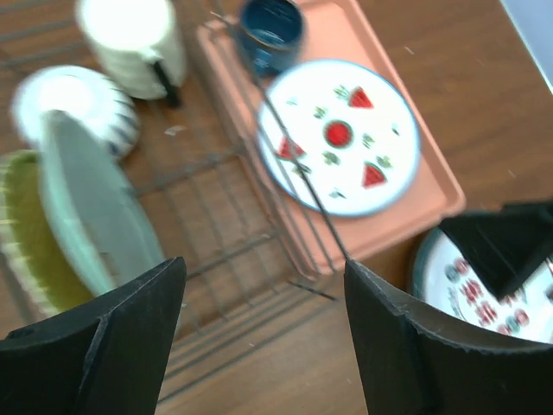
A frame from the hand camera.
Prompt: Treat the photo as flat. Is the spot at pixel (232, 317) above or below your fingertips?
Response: In the photo, the spot at pixel (232, 317) is below the fingertips.

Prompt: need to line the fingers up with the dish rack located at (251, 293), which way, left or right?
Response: Left, as far as I can tell.

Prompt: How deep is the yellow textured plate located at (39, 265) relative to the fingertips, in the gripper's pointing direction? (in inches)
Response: Roughly 1.2 in.

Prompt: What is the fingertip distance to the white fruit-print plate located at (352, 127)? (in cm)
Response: Estimated at 32.4 cm.

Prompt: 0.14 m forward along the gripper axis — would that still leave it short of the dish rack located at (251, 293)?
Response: No

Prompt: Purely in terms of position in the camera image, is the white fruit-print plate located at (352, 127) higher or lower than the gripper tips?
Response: In the camera image, the white fruit-print plate located at (352, 127) appears higher than the gripper tips.

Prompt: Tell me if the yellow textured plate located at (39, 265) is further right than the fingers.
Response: No

